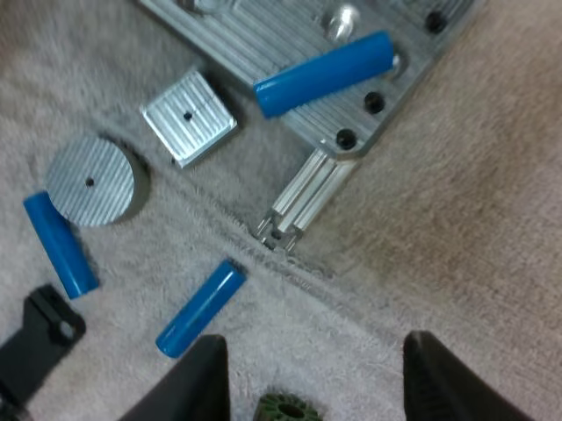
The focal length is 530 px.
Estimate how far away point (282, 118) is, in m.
0.26
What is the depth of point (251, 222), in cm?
32.5
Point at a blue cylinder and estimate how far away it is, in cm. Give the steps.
Position in the image: (363, 59)
Endpoints: (258, 102), (393, 47)
Size in the image = √((393 - 258)² + (102 - 47)²) = 146 px
Physical size ≈ 6.6 cm
Depth = focal length · physical size / size in the image = 530 · 6.6 / 146 = 24.0 cm
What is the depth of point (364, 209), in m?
0.32
